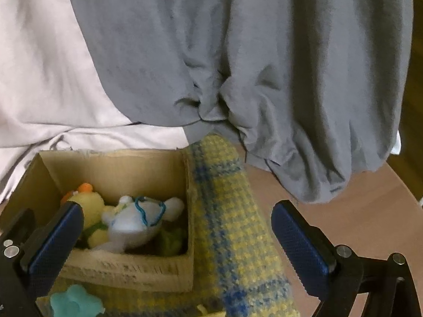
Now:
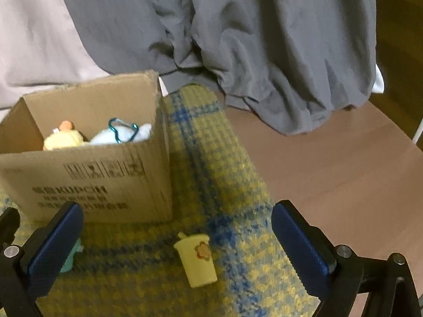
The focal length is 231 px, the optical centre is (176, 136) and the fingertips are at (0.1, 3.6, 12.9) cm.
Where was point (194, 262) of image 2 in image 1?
out of view
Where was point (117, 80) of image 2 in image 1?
[147, 154]
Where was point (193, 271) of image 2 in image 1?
out of view
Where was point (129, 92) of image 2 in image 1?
[158, 168]
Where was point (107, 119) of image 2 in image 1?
[130, 186]
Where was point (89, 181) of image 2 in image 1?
[121, 271]
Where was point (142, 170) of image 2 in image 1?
[176, 271]
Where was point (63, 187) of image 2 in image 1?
[92, 269]
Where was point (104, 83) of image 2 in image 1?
[131, 155]
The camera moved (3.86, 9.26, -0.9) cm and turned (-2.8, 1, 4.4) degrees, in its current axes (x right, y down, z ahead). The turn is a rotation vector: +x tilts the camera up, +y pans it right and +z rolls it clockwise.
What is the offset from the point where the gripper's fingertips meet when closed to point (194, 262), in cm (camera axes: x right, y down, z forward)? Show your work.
Same point in image 1: out of view, so can't triangulate
Depth ≈ 21.8 cm
Right of the camera ≈ 1.9 cm
Down from the camera ≈ 13.4 cm
From the fingertips = (right, down, depth) − fingertips = (1.9, 13.4, 21.8) − (0.1, 3.6, 12.9) = (1.8, 9.8, 8.9) cm
Between the fingers? no
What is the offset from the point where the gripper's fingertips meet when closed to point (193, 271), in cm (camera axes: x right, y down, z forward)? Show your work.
Same point in image 1: out of view, so can't triangulate
Depth ≈ 21.3 cm
Right of the camera ≈ 1.8 cm
Down from the camera ≈ 14.2 cm
From the fingertips = (right, down, depth) − fingertips = (1.8, 14.2, 21.3) − (0.1, 3.6, 12.9) = (1.7, 10.6, 8.4) cm
Between the fingers? no
